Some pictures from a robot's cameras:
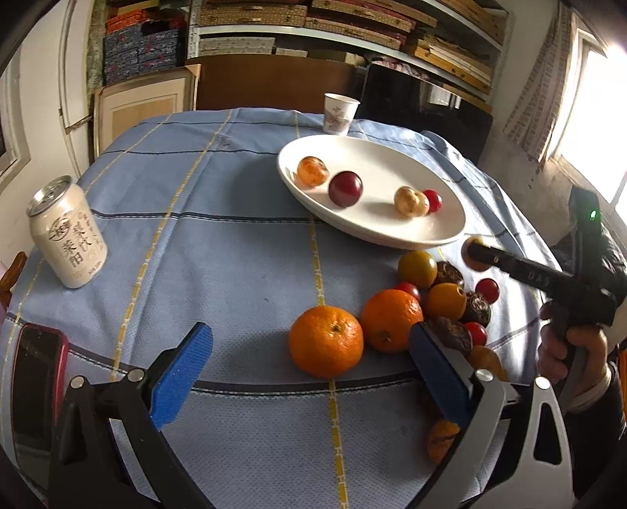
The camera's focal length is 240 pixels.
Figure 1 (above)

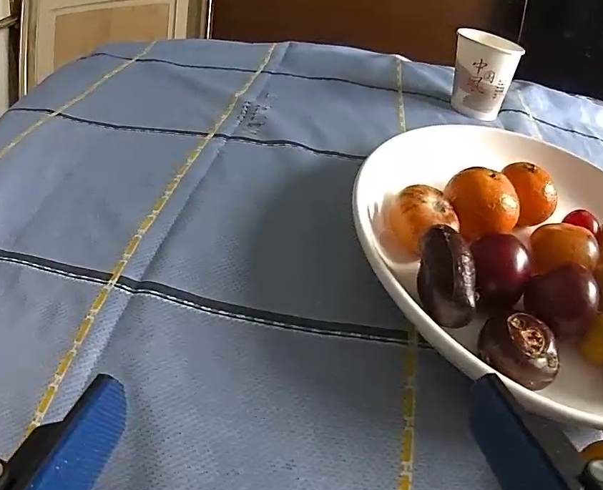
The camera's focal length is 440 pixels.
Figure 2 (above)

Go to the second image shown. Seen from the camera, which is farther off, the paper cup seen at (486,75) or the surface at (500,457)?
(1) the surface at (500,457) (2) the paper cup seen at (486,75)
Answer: (2) the paper cup seen at (486,75)
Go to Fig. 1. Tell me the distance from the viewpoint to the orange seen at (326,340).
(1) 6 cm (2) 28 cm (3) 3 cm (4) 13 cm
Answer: (4) 13 cm
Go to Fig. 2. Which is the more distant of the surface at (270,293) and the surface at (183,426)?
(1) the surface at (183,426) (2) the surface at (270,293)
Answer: (2) the surface at (270,293)
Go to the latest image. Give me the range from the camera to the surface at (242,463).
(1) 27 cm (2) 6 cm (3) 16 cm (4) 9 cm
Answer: (3) 16 cm
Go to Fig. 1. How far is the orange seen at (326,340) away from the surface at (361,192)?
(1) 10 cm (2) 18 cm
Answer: (2) 18 cm
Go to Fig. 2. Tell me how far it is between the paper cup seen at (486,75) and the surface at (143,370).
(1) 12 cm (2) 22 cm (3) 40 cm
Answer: (3) 40 cm
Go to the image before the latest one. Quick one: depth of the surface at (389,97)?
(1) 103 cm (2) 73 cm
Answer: (1) 103 cm
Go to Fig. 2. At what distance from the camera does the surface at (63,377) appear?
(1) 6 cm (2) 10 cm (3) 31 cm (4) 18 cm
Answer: (4) 18 cm
